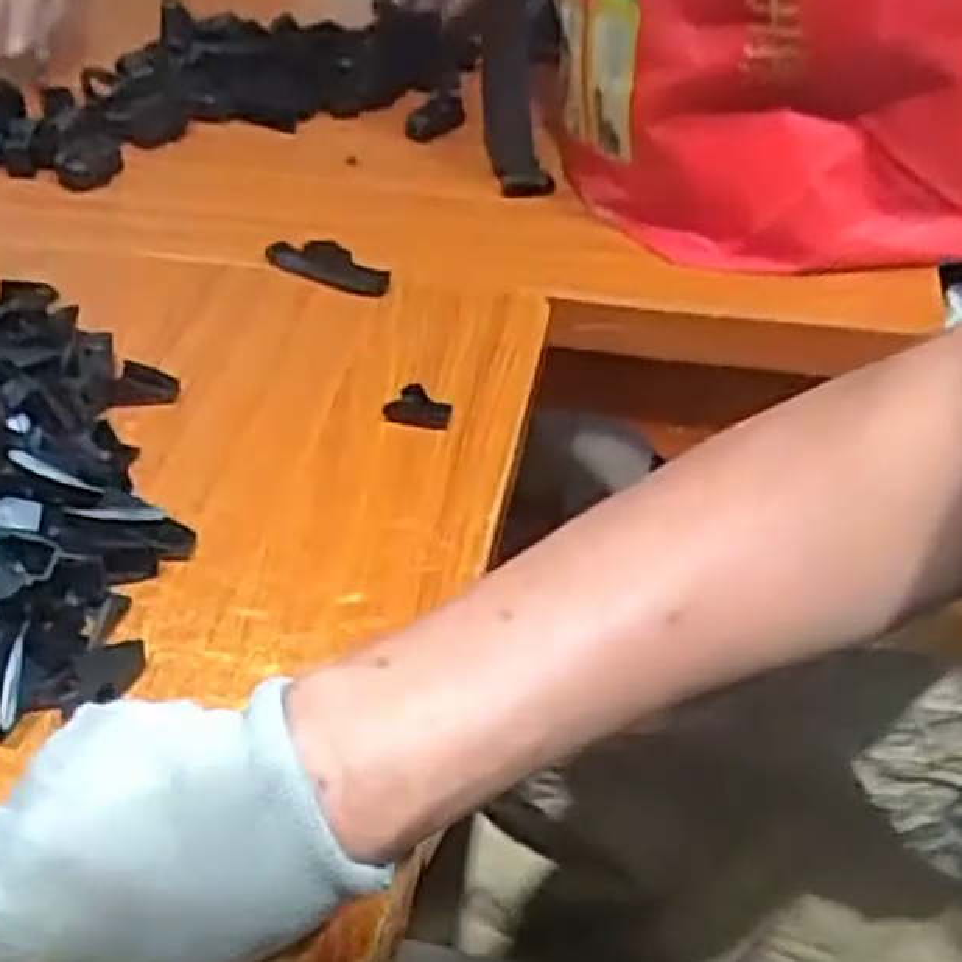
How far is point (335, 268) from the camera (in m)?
0.647
